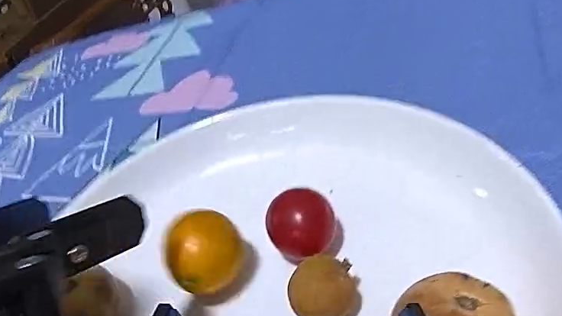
A tight bounding box around the red tomato at 301,220 must grow to also include the orange fruit at 205,251. Which side edge has to be pushed outward, the left or right one? Left.
Which side edge, left or right, would the white plate at 518,178 leave the frame through if it took the longest horizontal path out? Left.
Which way, left or right in the image, would the orange fruit at 205,251 be shoved if the red tomato at 301,220 were pushed straight into it? Left.
